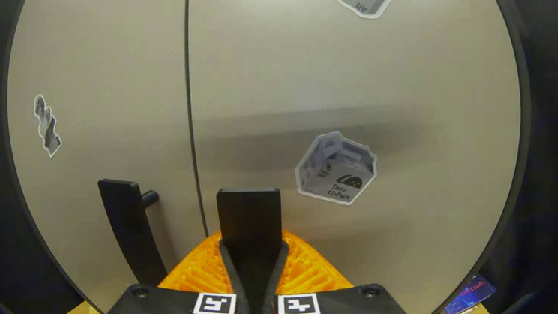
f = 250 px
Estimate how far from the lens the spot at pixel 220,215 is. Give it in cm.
10.8 cm
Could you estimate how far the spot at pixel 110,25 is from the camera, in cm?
11.6 cm
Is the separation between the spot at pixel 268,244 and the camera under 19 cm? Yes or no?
Yes
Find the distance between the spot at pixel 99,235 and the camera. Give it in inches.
6.3 in
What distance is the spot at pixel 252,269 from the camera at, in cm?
11.4 cm
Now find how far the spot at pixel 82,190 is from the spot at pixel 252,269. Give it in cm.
15.5 cm
